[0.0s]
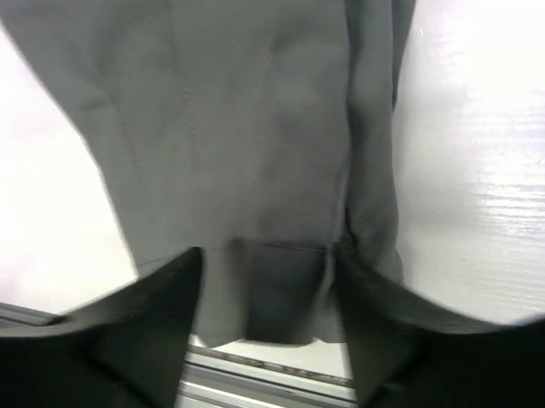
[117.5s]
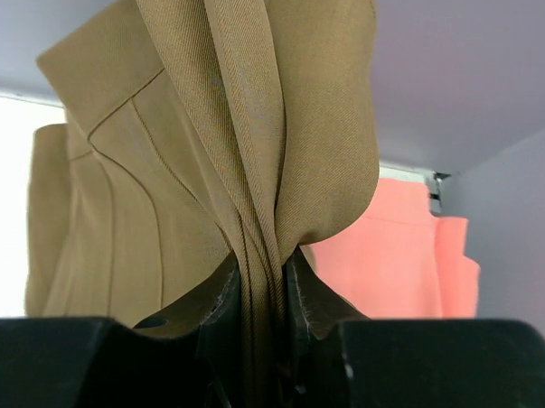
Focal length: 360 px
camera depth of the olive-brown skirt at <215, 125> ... 5 inches
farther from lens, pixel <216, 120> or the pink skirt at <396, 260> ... The pink skirt at <396, 260>
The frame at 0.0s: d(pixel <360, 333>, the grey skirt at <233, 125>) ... 5 inches
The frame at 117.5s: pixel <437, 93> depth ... 12 inches
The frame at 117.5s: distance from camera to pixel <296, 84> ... 5 inches
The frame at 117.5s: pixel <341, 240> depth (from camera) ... 11 inches
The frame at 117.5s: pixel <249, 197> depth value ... 5 inches
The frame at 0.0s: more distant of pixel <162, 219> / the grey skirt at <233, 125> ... Pixel <162, 219>
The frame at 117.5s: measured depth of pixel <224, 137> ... 5 inches
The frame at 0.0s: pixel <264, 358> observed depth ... 10 inches
